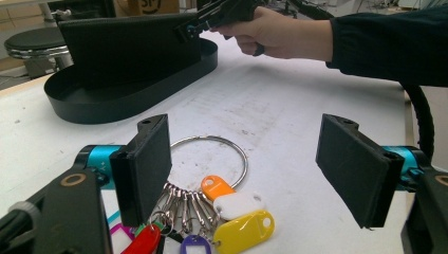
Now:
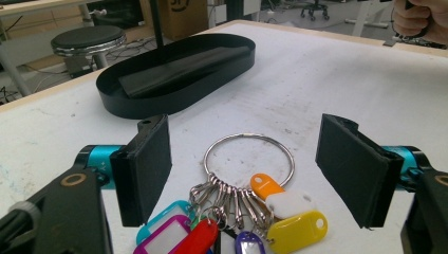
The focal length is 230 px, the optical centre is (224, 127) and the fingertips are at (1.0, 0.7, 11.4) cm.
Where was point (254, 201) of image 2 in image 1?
[204, 204]
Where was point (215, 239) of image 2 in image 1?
[156, 245]
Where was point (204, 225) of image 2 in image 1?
[147, 232]
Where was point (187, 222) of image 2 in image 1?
[132, 230]
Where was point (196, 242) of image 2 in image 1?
[138, 249]
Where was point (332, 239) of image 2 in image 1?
[279, 237]
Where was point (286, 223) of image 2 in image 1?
[233, 224]
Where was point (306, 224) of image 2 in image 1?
[253, 224]
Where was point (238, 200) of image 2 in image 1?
[187, 203]
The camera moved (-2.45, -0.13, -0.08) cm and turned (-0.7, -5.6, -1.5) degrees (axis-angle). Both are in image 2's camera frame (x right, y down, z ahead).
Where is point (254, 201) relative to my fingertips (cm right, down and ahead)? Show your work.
Same point in image 1: (204, 204)
Lens distortion: small
Without the rotation = (204, 204) rotated by (0.7, 5.6, 1.5) degrees = (225, 200)
Shift in x = 225 - 254 = -29 px
Pixels from centre = 225 - 224 = 1 px
Depth = (focal length * move right - pixels from centre * move ahead) / shift = (230 * (-2.45) - 1 * (-0.08)) / (-29) = (-563.5 - (-0.08)) / (-29) = -563.42 / (-29) = 19.4 cm
Right of the camera = (x - centre x) * depth / focal length = (254 - 224) * 19.4 / 230 = 2.5 cm
Down from the camera = (y - centre y) * depth / focal length = (201 - 127) * 19.4 / 230 = 6.2 cm
Offset = (right, down, depth) - fingertips = (2.5, 6.2, 19.4) - (1.0, 0.7, 11.4) = (1.5, 5.5, 8.0) cm
Is that point where the fingertips would close? no
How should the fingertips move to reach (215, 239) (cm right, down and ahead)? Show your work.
Same point in image 1: (156, 245)
Lens distortion: small
Without the rotation = (156, 245) rotated by (0.7, 5.6, 1.5) degrees = (177, 237)
Shift in x = 177 - 215 = -38 px
Pixels from centre = 177 - 224 = -47 px
Depth = (focal length * move right - pixels from centre * move ahead) / shift = (230 * (-2.45) - (-47) * (-0.08)) / (-38) = (-563.5 - 3.76) / (-38) = -567.26 / (-38) = 14.9 cm
Right of the camera = (x - centre x) * depth / focal length = (215 - 224) * 14.9 / 230 = -0.6 cm
Down from the camera = (y - centre y) * depth / focal length = (239 - 127) * 14.9 / 230 = 7.3 cm
Offset = (right, down, depth) - fingertips = (-0.6, 7.3, 14.9) - (1.0, 0.7, 11.4) = (-1.6, 6.6, 3.5) cm
Is that point where the fingertips would close? no
